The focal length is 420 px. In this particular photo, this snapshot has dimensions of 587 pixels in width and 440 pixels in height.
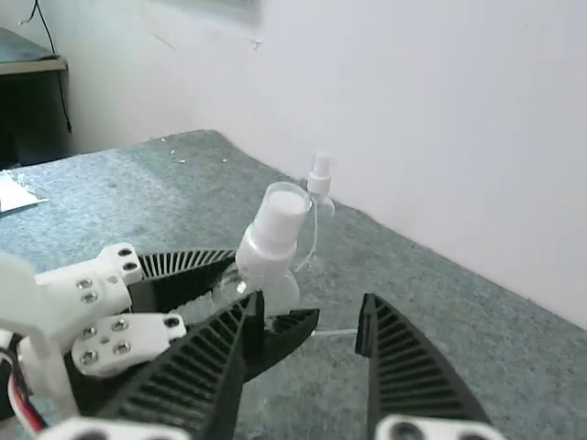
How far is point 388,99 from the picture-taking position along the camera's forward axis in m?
0.476

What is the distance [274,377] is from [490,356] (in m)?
0.189

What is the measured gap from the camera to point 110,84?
0.935 m

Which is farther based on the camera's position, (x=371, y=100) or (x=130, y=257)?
(x=371, y=100)

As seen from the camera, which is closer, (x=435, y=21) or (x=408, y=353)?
(x=408, y=353)

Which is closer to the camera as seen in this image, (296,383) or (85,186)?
(296,383)

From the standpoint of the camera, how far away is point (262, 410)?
0.306 metres

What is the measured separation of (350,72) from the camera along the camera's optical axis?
498 mm

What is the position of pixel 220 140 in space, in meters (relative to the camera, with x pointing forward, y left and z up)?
(0.665, 0.112, 0.124)

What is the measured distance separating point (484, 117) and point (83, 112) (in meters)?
1.026

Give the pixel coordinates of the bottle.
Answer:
(266, 285)

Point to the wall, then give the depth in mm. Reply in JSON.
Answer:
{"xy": [439, 119], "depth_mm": 443}

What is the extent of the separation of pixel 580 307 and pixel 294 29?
0.449m

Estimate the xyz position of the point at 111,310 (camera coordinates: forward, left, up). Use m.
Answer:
(0.161, 0.069, -0.036)

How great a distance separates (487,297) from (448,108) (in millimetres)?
199

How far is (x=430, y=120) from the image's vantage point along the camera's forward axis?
0.450m

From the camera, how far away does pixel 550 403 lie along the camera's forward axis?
328mm

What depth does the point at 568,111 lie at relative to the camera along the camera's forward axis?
1.166 feet

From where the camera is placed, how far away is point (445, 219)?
1.569 feet
